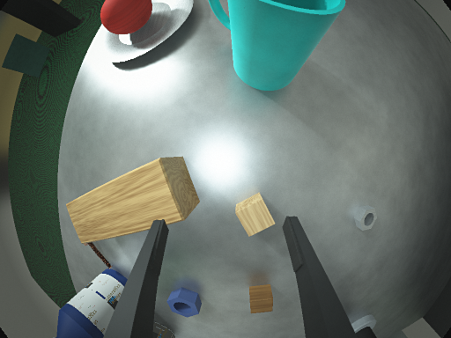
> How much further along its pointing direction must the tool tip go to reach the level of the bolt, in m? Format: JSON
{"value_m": 0.017}
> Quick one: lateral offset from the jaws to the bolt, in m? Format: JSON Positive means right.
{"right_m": -0.183}
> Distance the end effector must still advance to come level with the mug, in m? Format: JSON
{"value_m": 0.037}
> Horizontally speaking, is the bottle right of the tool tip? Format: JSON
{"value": false}
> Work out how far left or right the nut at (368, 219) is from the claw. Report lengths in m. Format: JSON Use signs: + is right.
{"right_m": 0.174}
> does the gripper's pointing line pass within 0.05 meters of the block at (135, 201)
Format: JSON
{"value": false}
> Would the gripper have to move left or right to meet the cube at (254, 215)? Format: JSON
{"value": "right"}
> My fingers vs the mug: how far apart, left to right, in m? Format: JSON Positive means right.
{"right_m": 0.028}
